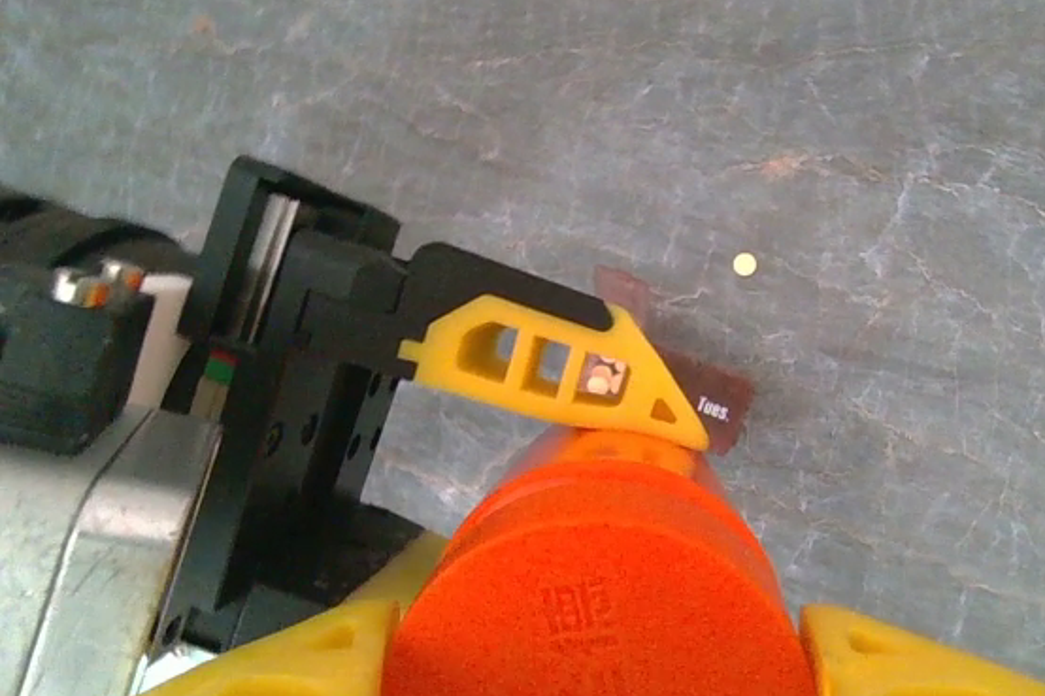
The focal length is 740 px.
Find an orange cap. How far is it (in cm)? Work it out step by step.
Pixel: (597, 664)
Edge pixels: (393, 643), (798, 643)
Apparent span = 798 - 393 = 405 px
True span: about 4.2 cm
Distance from the camera = focal length * true span / apparent span = 740 * 4.2 / 405 = 7.7 cm
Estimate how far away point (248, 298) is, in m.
0.133
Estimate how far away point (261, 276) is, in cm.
13.3
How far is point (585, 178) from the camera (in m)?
0.396
